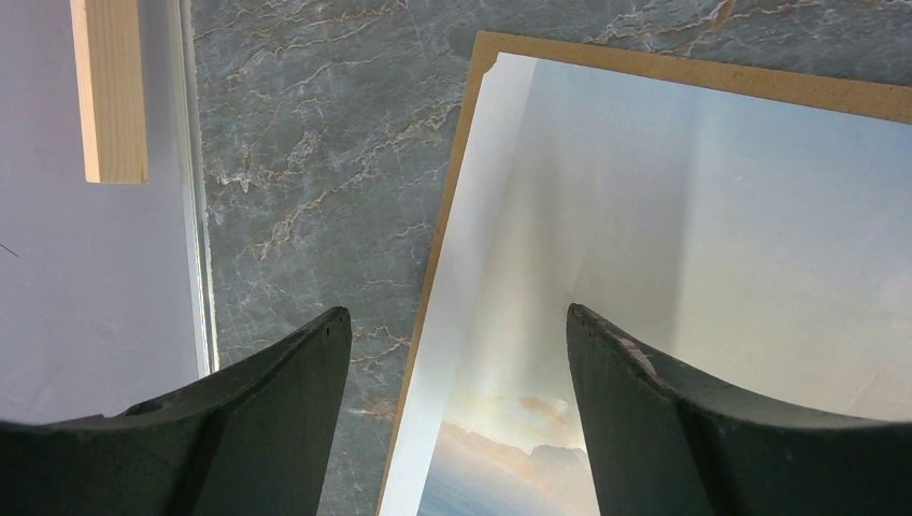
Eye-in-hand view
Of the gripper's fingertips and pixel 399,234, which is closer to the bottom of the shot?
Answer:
the gripper's fingertips
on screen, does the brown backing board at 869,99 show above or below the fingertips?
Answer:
above
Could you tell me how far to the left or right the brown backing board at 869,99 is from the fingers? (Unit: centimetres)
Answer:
right 10 centimetres
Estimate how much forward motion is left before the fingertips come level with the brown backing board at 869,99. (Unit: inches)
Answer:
1 inch
